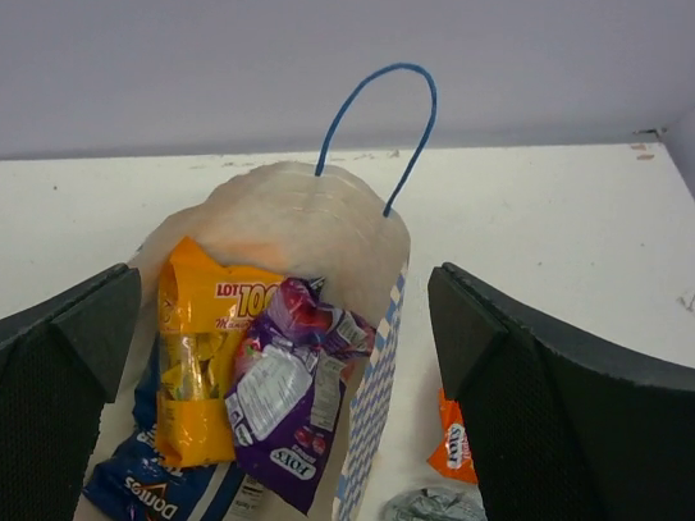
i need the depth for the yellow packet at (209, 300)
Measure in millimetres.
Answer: 395 millimetres.
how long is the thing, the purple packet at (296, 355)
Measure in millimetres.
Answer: 152 millimetres.
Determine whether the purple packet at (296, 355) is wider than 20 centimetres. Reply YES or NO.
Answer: NO.
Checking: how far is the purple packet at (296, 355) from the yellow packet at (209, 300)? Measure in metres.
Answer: 0.08 metres.
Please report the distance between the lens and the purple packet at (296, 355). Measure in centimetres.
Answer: 40 centimetres.
